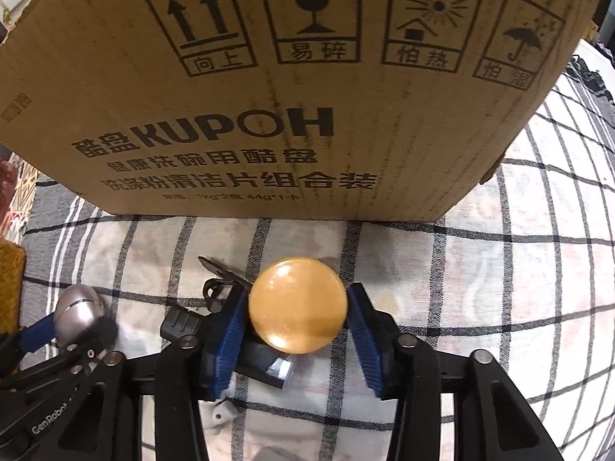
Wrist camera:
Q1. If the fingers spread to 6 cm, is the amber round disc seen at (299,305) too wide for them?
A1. No

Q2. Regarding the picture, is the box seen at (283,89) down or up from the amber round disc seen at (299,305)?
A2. up

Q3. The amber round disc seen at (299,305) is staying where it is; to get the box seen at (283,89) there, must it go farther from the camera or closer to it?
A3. farther

